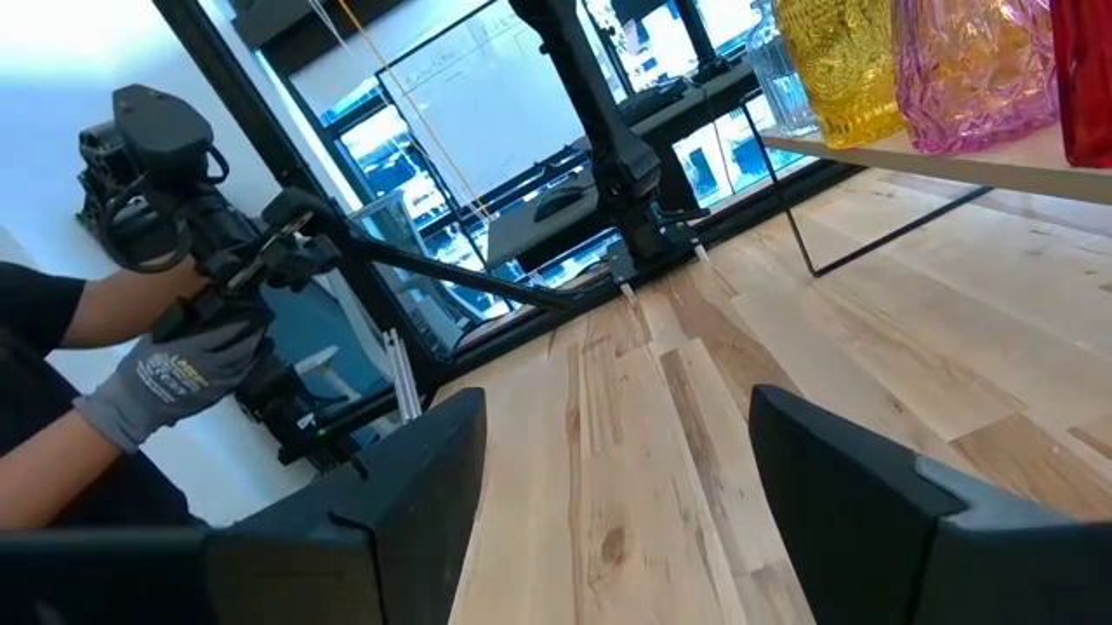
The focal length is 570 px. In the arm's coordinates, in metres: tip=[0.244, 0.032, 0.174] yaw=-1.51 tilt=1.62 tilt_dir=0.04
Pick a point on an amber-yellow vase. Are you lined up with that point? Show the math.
Amber-yellow vase: at (836, 28)
Where the gripper would land if lowered vertically: below the picture
Offset right in the picture: about 0.172 m
Offset up in the picture: about 0.245 m
Picture right, in the arm's axes = (cos(yaw), sin(yaw)) = (cos(-1.51), sin(-1.51)) = (0.061, -0.998)
Picture up, in the arm's axes = (-sin(yaw), cos(yaw)) = (0.998, 0.061)
Move = offset right * picture right + offset up * picture up = 0.172 * (0.061, -0.998) + 0.245 * (0.998, 0.061) = (0.255, -0.157) m
New position = tip + move = (0.244, 0.032) + (0.255, -0.157) = (0.499, -0.125) m
Distance to move = sqrt(0.255^2 + (-0.157)^2) = 0.299 m
Lined up (within 0.02 m)? 0.299 >= 0.02, so no
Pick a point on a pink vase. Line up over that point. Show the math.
Pink vase: at (975, 44)
Where the gripper would land if lowered vertically: below the picture
Offset right in the picture: about 0.173 m
Offset up in the picture: about 0.146 m
Picture right, in the arm's axes = (cos(yaw), sin(yaw)) = (cos(-1.51), sin(-1.51)) = (0.061, -0.998)
Picture up, in the arm's axes = (-sin(yaw), cos(yaw)) = (0.998, 0.061)
Move = offset right * picture right + offset up * picture up = 0.173 * (0.061, -0.998) + 0.146 * (0.998, 0.061) = (0.156, -0.164) m
New position = tip + move = (0.244, 0.032) + (0.156, -0.164) = (0.400, -0.132) m
Distance to move = sqrt(0.156^2 + (-0.164)^2) = 0.226 m
Lined up to begin with (within 0.02 m)? 0.226 >= 0.02, so no
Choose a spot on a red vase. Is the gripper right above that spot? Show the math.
Red vase: at (1079, 96)
Where the gripper would land if lowered vertically: below the picture
Offset right in the picture: about 0.160 m
Offset up in the picture: about 0.087 m
Picture right, in the arm's axes = (cos(yaw), sin(yaw)) = (cos(-1.51), sin(-1.51)) = (0.061, -0.998)
Picture up, in the arm's axes = (-sin(yaw), cos(yaw)) = (0.998, 0.061)
Move = offset right * picture right + offset up * picture up = 0.160 * (0.061, -0.998) + 0.087 * (0.998, 0.061) = (0.097, -0.154) m
New position = tip + move = (0.244, 0.032) + (0.097, -0.154) = (0.341, -0.122) m
Distance to move = sqrt(0.097^2 + (-0.154)^2) = 0.182 m
Lined up (within 0.02 m)? 0.182 >= 0.02, so no
